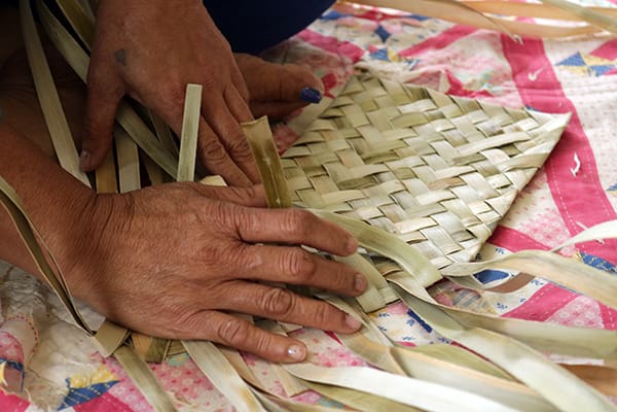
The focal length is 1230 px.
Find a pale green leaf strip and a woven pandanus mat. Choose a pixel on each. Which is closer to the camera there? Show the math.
Pale green leaf strip: pixel (387, 247), depth ≈ 77.3 cm
Woven pandanus mat: pixel (420, 163), depth ≈ 88.1 cm
Comparison: 77.3 < 88.1
Answer: pale green leaf strip
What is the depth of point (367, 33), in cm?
110.9
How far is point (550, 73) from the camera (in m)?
1.017
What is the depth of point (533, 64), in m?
1.034
